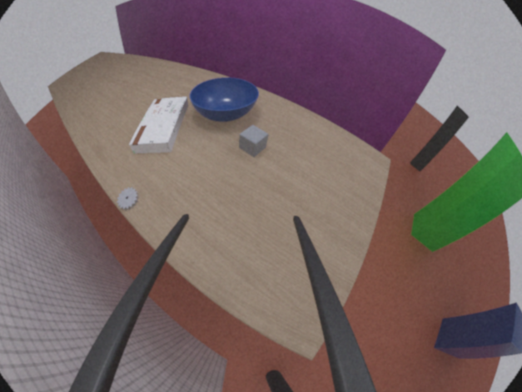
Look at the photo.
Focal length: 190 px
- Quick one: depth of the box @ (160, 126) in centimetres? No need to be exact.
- 37cm.
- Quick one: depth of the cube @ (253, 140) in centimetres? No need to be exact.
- 36cm.
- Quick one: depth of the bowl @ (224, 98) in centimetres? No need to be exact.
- 47cm.
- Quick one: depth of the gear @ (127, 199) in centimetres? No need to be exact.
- 30cm.
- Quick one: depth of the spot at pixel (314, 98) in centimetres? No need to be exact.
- 67cm.
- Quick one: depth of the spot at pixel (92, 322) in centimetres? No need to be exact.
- 29cm.
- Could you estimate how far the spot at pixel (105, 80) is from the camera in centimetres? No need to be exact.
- 55cm.
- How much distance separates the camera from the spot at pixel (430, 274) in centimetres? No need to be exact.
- 111cm.
